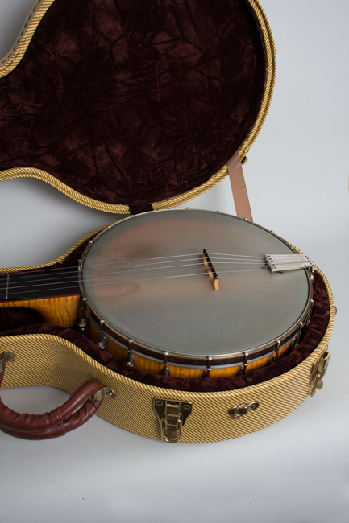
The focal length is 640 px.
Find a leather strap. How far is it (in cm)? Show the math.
Location: (238, 187)
Endpoints: (234, 154), (247, 219)
Span in pixels = √((247 - 234)² + (219 - 154)²) = 66 px
True span ≈ 9.4 cm
Depth = focal length × true span / span in pixels = 640 × 9.4 / 66 = 91.2 cm
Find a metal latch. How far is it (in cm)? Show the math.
Location: (319, 372)
Endpoints: (311, 395), (326, 352)
Span in pixels = √((326 - 311)² + (395 - 352)²) = 46 px
True span ≈ 5.3 cm
Depth = focal length × true span / span in pixels = 640 × 5.3 / 46 = 73.7 cm
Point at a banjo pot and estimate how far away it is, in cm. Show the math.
Location: (193, 293)
Endpoints: (79, 283), (311, 304)
Span in pixels = √((311 - 79)² + (304 - 283)²) = 233 px
True span ≈ 27.8 cm
Depth = focal length × true span / span in pixels = 640 × 27.8 / 233 = 76.4 cm
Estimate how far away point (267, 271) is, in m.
0.802
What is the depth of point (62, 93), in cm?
78.6
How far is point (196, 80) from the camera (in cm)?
84.1
